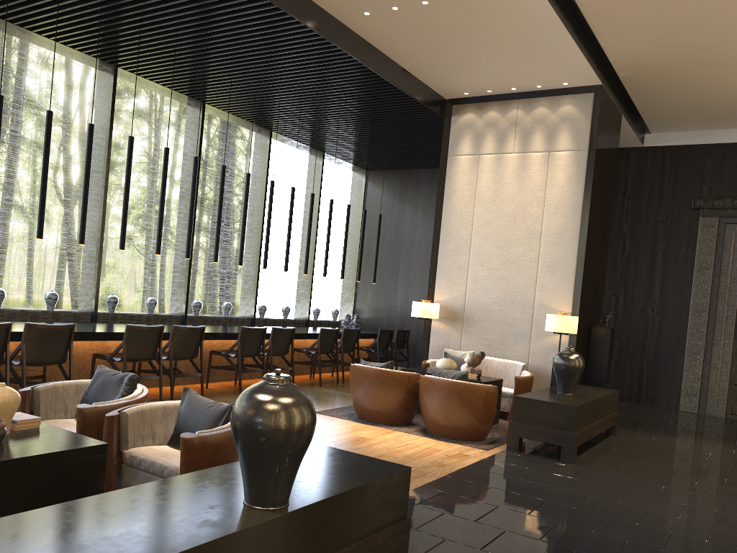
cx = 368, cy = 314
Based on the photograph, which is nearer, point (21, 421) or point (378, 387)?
point (21, 421)

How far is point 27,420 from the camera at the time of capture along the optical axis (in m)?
3.07

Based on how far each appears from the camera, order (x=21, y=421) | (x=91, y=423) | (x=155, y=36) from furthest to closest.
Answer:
(x=155, y=36) > (x=91, y=423) > (x=21, y=421)

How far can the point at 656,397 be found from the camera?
33.4 feet

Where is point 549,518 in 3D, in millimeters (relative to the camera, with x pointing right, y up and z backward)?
(1163, -1309, -4094)

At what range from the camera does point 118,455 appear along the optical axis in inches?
141

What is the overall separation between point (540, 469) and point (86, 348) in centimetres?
477

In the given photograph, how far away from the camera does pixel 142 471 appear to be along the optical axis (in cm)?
342

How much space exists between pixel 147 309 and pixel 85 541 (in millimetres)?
7490

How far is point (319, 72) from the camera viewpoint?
7708 millimetres

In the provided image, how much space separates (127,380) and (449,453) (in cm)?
288

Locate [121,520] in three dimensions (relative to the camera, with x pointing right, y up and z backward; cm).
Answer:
(-79, -66, -204)

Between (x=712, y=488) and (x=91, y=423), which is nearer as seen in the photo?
(x=91, y=423)

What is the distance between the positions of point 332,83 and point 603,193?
3.80 metres

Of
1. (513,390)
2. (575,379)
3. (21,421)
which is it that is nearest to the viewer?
(21,421)

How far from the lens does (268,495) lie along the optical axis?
2.25 meters

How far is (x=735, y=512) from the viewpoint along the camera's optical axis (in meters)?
4.63

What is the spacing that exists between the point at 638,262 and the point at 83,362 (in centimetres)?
836

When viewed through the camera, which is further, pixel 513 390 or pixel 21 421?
pixel 513 390

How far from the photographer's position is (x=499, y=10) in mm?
6143

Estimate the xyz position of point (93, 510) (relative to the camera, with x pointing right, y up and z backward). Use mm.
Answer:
(-908, -647, -2106)

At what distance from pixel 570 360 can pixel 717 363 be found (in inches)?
186

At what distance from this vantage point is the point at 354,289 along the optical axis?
13.2 meters
